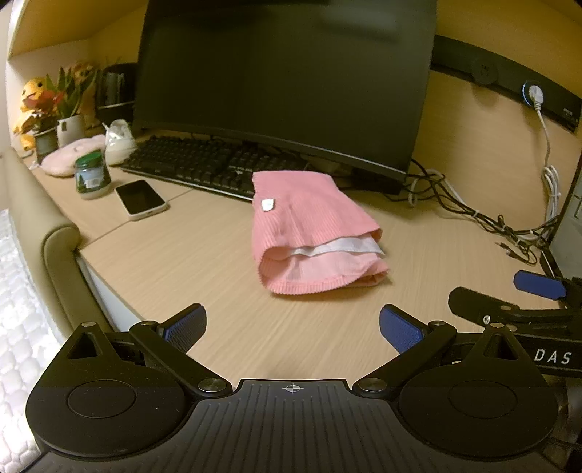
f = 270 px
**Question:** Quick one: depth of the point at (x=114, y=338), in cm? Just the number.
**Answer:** 8.2

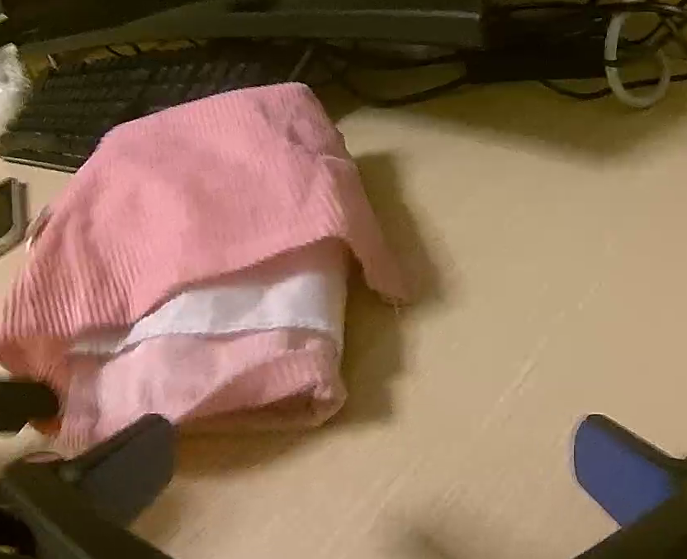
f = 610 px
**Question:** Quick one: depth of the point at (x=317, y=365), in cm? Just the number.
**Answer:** 21.8

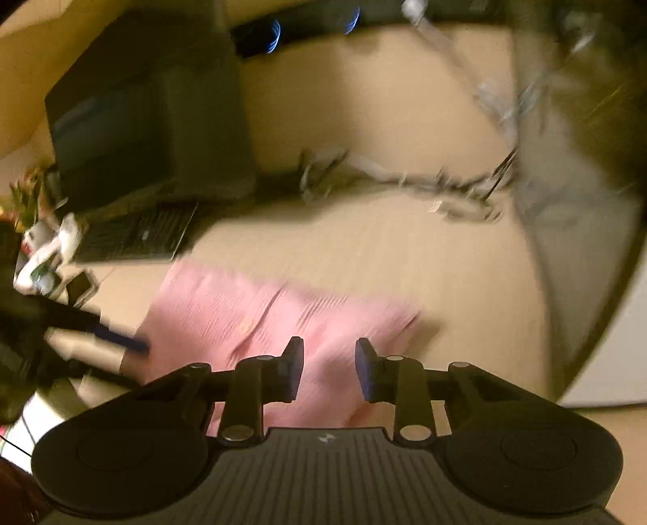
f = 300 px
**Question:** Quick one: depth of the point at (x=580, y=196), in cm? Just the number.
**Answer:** 16.8

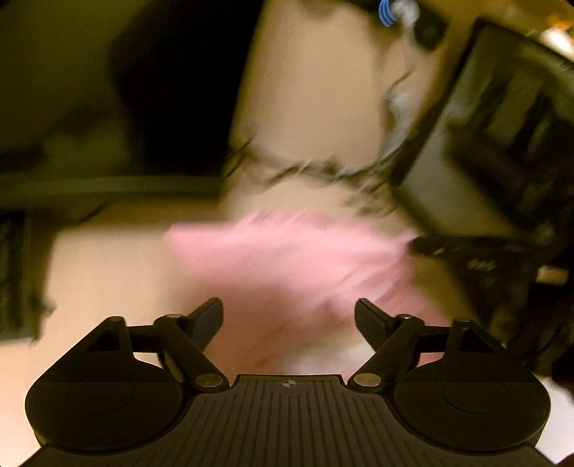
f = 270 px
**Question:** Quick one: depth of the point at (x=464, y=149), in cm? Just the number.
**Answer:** 35.7

